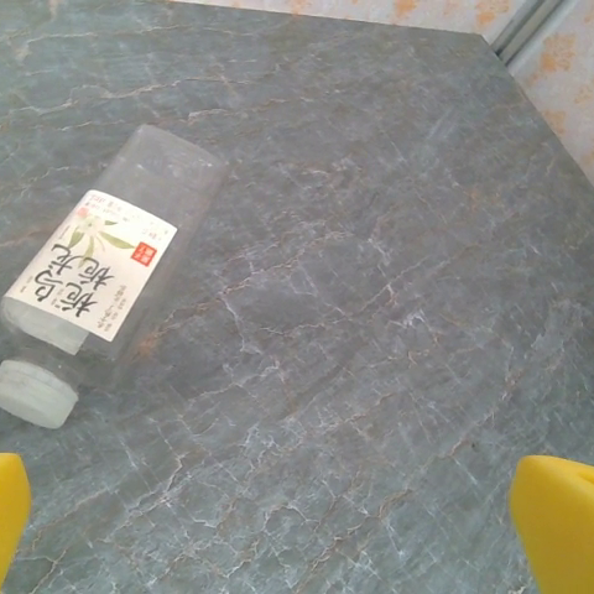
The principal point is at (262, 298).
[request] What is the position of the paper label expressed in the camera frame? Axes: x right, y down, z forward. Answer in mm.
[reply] (-90, -14, 255)
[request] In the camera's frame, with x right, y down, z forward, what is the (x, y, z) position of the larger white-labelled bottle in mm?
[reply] (-90, 1, 247)
